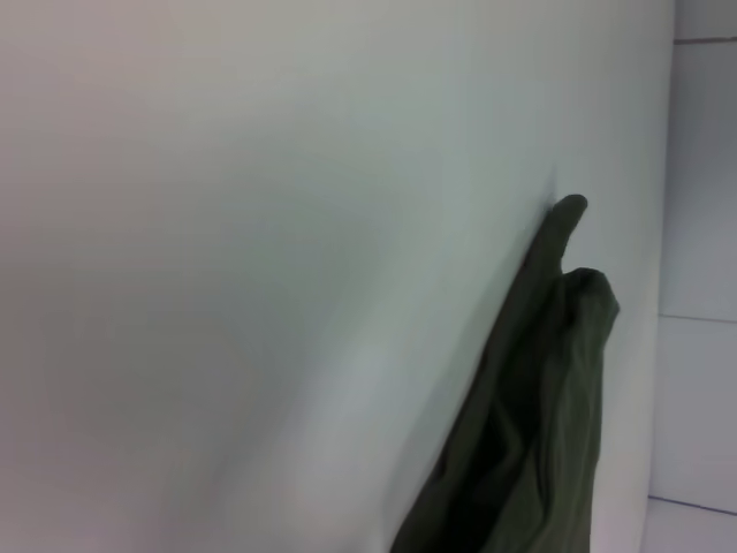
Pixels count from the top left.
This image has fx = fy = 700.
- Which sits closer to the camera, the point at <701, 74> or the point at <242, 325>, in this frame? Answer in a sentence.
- The closer one is the point at <242, 325>.
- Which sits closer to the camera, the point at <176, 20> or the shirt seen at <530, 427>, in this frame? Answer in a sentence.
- The closer one is the point at <176, 20>.
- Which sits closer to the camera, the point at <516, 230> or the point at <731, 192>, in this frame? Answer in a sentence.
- The closer one is the point at <516, 230>.
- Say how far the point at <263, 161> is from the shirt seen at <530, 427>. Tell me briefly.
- roughly 17.1 cm
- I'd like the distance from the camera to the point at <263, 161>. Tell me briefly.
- 12.1 cm.
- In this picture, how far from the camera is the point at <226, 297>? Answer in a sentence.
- It's 11.5 cm away.
